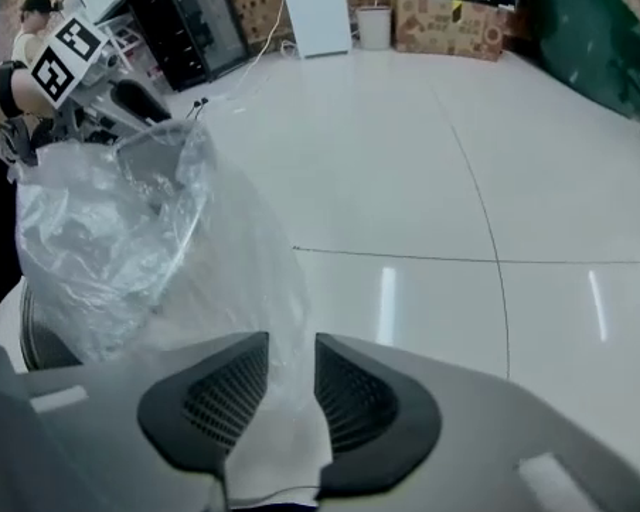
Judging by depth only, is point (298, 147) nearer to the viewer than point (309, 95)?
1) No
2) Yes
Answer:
2
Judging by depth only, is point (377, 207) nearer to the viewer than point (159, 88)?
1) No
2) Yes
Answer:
2
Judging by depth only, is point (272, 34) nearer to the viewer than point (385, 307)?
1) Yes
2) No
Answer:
2
